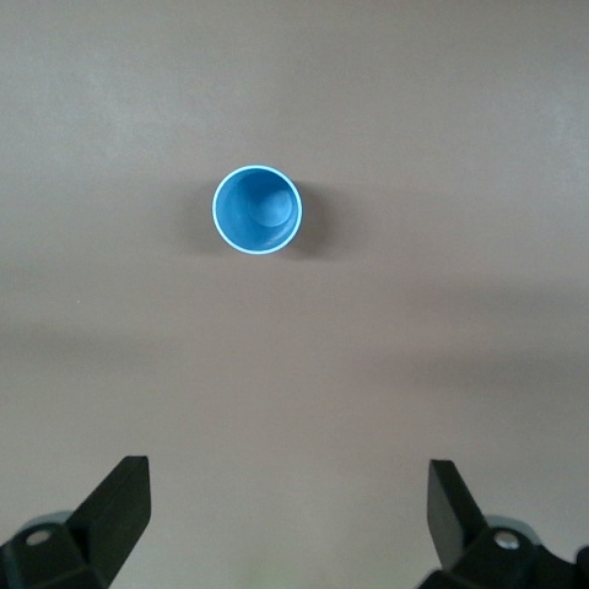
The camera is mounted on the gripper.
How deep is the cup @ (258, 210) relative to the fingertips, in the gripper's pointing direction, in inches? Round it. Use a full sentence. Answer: Only counting the approach direction, the cup @ (258, 210) is forward of the fingertip plane by 15 inches.
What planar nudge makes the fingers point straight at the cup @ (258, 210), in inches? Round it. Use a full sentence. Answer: Aiming the tool tip at the cup @ (258, 210) without moving forward requires 2 inches left and 4 inches up.
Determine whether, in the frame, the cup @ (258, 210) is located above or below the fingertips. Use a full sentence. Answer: In the frame, the cup @ (258, 210) is above the fingertips.
